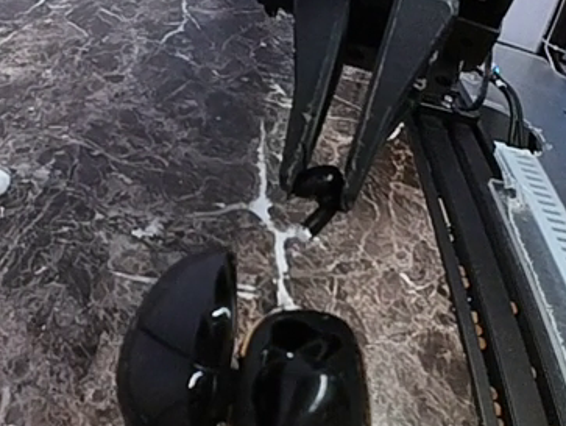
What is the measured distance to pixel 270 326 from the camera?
0.106m

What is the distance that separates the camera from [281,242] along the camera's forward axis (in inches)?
11.67

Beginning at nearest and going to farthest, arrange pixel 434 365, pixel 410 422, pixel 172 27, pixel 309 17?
1. pixel 309 17
2. pixel 410 422
3. pixel 434 365
4. pixel 172 27

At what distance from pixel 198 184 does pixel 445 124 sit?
0.829ft

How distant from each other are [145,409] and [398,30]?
145 millimetres

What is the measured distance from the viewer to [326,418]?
7.6 centimetres

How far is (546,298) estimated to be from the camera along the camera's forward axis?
0.982 ft

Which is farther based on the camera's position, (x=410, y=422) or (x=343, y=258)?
(x=343, y=258)

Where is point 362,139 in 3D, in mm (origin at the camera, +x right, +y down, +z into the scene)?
(26, -24, 173)

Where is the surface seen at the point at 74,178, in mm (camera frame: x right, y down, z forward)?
(-123, -19, 299)

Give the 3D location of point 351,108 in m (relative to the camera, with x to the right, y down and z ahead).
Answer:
(0.058, -0.087, 0.441)

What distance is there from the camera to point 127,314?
0.776ft

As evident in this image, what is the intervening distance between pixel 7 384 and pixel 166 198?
144 mm

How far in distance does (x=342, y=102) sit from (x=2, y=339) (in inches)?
13.04

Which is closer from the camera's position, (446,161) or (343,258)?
(343,258)

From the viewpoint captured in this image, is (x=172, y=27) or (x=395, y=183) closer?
(x=395, y=183)

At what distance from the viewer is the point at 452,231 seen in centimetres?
34.6

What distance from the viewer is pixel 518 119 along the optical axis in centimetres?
49.3

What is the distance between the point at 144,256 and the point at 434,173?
0.232 metres

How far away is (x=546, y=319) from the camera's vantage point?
0.286 metres

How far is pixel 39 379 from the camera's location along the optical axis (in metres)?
0.198

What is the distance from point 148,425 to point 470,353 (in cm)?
22.8

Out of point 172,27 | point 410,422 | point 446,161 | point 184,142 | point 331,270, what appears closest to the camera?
point 410,422
